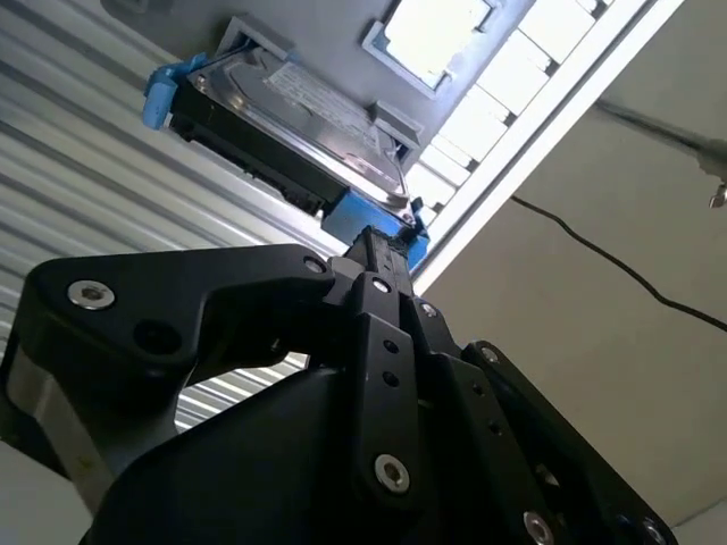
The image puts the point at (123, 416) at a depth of 68 mm.
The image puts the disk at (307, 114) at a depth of 190 mm.
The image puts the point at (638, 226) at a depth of 1201 mm.
